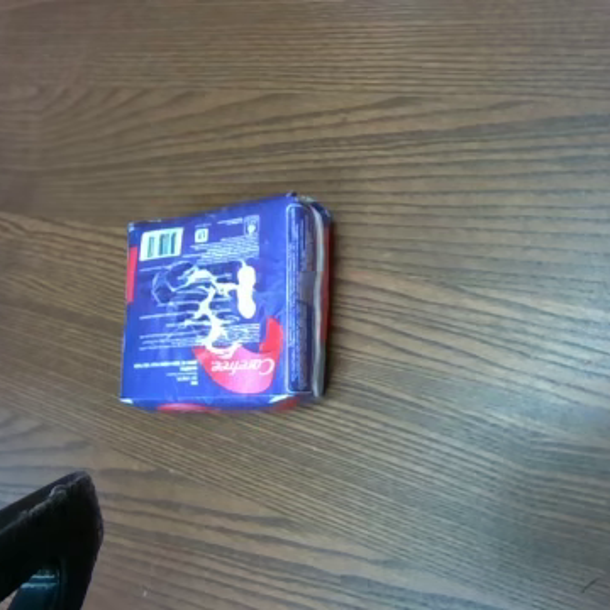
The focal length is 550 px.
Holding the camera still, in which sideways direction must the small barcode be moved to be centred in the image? Right
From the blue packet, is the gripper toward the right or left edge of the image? Right
